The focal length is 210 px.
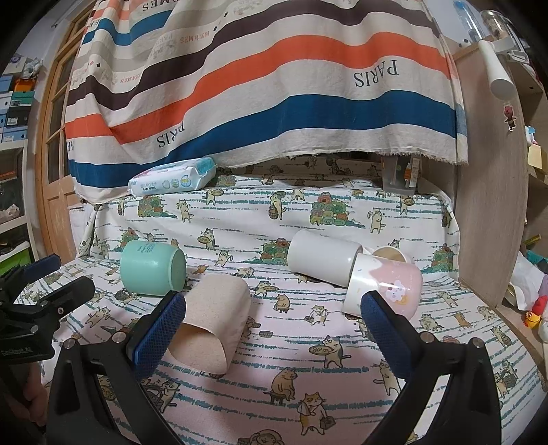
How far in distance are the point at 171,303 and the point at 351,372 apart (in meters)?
0.18

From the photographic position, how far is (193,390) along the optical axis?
14.7 cm

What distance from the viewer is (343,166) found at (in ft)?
1.68

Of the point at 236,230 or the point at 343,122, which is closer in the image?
the point at 343,122

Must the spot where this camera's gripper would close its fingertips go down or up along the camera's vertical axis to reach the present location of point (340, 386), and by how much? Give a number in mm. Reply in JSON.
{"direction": "down", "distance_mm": 111}

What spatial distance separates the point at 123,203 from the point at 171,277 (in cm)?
31.2

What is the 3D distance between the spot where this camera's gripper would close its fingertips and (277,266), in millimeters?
291

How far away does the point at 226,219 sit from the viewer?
416mm

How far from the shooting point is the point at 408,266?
8.75 inches

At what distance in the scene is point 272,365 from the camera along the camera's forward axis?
0.613 ft

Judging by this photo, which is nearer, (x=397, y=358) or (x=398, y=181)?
(x=397, y=358)

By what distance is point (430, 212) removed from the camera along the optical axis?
14.34 inches

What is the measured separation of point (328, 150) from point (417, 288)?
0.883 ft

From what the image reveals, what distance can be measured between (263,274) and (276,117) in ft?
0.99

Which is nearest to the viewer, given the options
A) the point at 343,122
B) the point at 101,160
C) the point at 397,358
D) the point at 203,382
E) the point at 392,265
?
the point at 397,358

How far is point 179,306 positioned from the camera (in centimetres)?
10.0

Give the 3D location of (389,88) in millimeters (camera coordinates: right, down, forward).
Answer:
(204, -251, 266)

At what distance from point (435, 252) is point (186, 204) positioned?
56.8 centimetres

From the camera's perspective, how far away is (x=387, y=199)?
0.37m

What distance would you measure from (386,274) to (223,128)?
42.0 centimetres

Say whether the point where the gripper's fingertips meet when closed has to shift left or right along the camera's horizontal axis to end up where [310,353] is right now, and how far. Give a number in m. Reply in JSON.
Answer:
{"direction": "right", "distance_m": 0.039}

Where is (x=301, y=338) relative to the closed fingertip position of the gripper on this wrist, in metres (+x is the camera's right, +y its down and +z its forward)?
(0.031, 0.091, 0.097)

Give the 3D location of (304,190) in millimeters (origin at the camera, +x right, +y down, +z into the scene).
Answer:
(57, -77, 390)

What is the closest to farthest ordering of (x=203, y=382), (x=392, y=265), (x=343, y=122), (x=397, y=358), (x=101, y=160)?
1. (x=397, y=358)
2. (x=203, y=382)
3. (x=392, y=265)
4. (x=343, y=122)
5. (x=101, y=160)

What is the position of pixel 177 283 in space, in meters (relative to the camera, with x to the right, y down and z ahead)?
(-0.151, 0.081, 0.298)

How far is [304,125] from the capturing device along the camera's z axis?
32.8cm

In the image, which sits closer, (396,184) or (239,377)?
(239,377)
